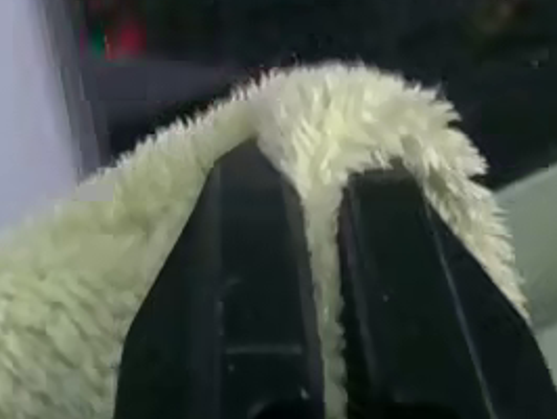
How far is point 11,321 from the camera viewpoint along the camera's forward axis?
92 mm

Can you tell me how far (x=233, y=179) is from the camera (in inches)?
3.26

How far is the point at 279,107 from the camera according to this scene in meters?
0.094

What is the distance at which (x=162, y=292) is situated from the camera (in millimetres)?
72

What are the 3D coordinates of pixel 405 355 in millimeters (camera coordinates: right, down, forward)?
(10, 11, 68)

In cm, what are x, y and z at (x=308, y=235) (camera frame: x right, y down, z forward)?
(0.3, 0.2, 8.1)

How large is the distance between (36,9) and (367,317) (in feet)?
2.220

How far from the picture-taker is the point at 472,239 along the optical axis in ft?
0.297

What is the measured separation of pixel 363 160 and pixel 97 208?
3.3 cm

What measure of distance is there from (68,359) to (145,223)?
1.7cm

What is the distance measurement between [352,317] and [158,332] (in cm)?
1.7

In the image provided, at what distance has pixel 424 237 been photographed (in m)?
0.078

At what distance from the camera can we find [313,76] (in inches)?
3.89

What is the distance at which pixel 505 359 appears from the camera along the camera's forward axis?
6.9cm

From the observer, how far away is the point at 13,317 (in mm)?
92

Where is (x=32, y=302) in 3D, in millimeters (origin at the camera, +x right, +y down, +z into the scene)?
(-28, 10, 92)
